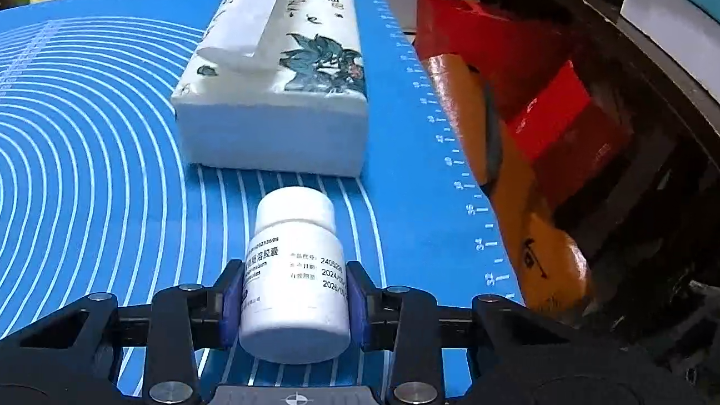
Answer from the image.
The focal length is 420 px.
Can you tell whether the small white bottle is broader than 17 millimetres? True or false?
true
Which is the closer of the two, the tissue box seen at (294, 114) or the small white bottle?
small white bottle
